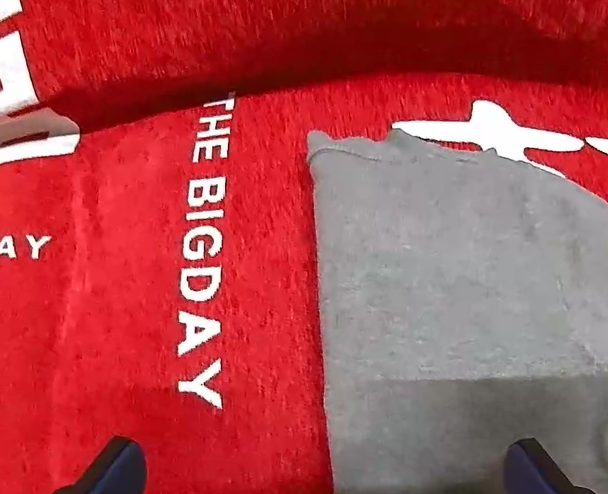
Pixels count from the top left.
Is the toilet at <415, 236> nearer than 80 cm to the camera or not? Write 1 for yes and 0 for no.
Not in this picture
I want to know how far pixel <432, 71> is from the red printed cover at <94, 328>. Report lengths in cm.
39.4 cm
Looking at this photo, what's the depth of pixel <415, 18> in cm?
33.3 cm
